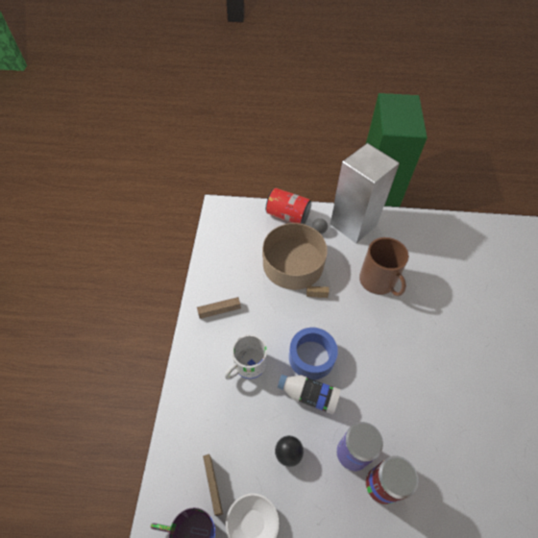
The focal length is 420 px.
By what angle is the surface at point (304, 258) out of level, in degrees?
0°.
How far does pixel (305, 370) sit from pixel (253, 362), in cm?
12 cm.
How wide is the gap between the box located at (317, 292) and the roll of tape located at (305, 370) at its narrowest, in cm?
10 cm.
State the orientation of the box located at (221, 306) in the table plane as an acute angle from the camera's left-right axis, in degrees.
16°.
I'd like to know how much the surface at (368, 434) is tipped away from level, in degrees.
0°.
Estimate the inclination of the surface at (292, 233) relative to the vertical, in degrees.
2°.
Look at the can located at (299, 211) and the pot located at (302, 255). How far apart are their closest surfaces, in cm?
3 cm.
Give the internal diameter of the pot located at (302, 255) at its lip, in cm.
16 cm.
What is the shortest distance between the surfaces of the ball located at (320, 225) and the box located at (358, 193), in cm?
2 cm.
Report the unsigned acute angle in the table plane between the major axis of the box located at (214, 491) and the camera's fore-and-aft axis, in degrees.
18°.
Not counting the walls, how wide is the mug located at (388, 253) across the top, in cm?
9 cm.
